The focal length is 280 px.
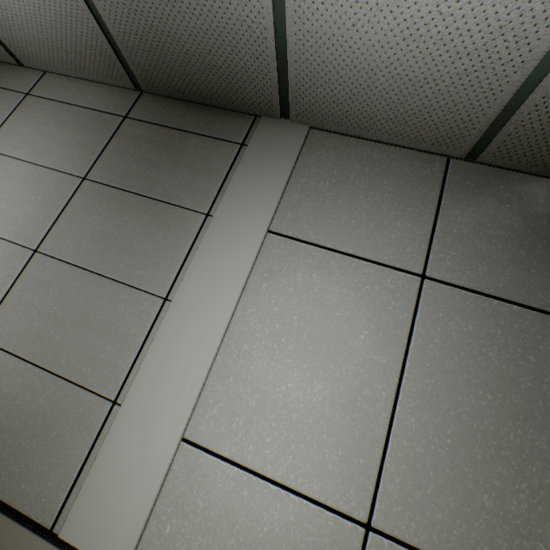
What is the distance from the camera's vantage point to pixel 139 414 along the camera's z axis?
115cm

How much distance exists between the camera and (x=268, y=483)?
106cm

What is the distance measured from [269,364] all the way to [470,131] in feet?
4.63

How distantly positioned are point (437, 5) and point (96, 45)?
5.75 ft

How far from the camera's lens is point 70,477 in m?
1.12

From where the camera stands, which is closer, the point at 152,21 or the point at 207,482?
the point at 207,482

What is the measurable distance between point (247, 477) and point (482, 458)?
890 millimetres

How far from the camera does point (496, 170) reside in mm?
1408

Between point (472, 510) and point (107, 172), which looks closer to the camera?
point (472, 510)

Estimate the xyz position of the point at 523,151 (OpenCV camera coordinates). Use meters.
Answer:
(1.15, -0.57, 1.27)

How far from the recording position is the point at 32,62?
190 cm

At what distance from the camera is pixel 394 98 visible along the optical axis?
126 centimetres

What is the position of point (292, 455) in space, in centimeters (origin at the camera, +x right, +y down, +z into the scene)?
(7, 71, 108)

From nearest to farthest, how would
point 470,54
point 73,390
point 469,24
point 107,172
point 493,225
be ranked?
1. point 469,24
2. point 470,54
3. point 73,390
4. point 493,225
5. point 107,172

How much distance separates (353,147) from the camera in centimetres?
153

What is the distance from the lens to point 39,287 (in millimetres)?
1409

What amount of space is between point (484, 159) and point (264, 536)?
1920mm

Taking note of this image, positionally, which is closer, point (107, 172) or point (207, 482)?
point (207, 482)

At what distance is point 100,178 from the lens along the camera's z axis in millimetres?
1606

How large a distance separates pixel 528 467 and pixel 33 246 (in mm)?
2451

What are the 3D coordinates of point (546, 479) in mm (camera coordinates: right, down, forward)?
(976, 735, 990)

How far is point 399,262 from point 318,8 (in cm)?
108

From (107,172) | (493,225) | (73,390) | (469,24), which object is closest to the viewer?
(469,24)
